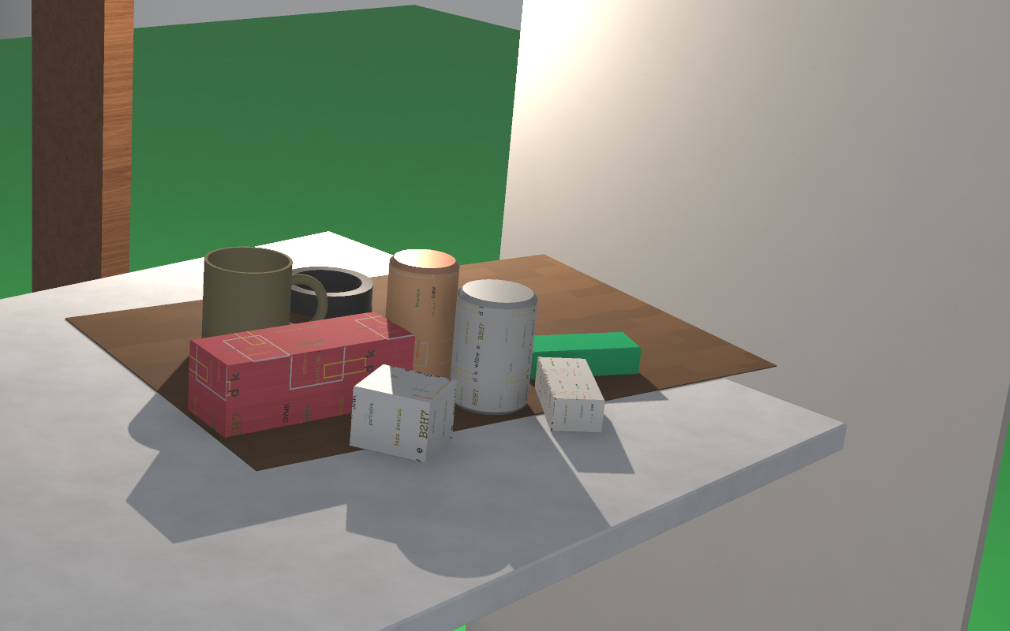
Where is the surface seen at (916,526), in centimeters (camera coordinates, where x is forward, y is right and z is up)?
(201.7, 48.1, -24.7)

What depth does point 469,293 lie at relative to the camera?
1.575m

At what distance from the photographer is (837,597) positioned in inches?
83.10

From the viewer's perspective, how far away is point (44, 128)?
9.680 ft

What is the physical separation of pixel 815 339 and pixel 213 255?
758 millimetres

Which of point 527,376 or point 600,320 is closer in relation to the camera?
point 527,376

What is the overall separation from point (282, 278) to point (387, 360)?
160mm

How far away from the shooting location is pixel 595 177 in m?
2.241

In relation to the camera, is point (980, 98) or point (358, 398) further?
point (980, 98)

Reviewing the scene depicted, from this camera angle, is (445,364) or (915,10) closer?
(445,364)

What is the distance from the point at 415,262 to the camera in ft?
5.275

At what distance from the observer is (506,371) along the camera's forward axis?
1.578 meters

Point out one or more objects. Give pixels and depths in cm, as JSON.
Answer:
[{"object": "can", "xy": [493, 345], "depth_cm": 156.6}, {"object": "box", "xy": [569, 395], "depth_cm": 156.8}]

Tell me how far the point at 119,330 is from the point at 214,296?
0.124m

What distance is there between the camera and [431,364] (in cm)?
162.5

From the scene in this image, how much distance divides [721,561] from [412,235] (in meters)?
2.375

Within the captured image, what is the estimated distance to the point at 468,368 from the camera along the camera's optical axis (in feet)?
5.187

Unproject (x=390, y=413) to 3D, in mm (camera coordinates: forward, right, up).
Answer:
(1475, -98, -84)
